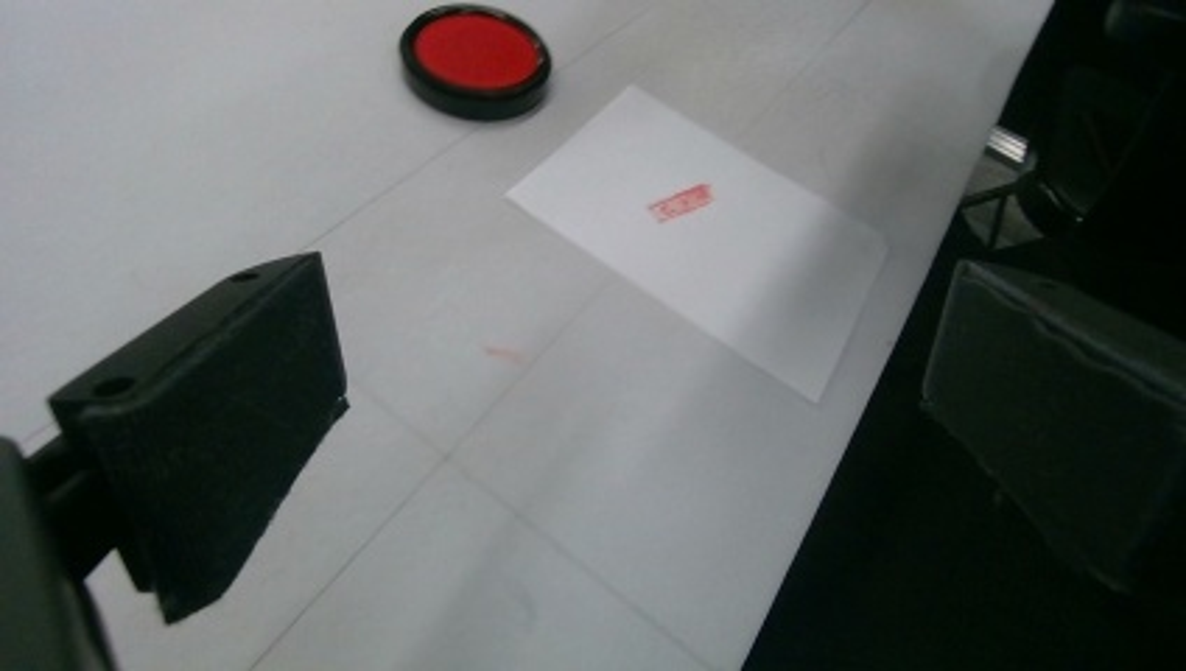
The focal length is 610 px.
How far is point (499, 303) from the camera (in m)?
0.224
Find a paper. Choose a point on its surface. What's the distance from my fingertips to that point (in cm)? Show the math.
Where the fingertips would meet: at (620, 309), depth ≈ 10.8 cm
Paper: at (731, 244), depth ≈ 26.2 cm
Ahead = object depth - fingertip depth = 26.2 - 10.8 = 15.4 cm
Right of the fingertips ≈ 5.5 cm
Down from the fingertips ≈ -3.5 cm
Distance = √(ahead² + right² + down²) = √(15.4² + 5.5² + (-3.5)²) = 16.7 cm
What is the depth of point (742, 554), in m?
0.193
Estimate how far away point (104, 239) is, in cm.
20.6
